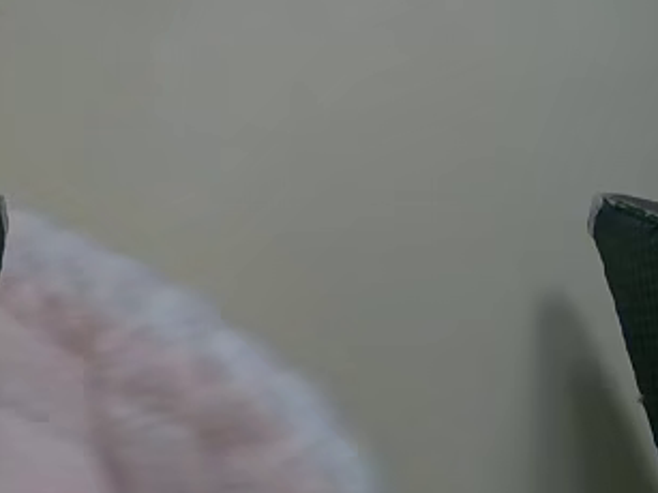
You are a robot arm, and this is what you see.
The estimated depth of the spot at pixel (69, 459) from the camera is 108 mm.
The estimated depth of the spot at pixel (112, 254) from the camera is 115 mm.
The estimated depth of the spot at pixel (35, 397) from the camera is 110 mm.
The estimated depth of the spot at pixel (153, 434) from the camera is 107 mm.
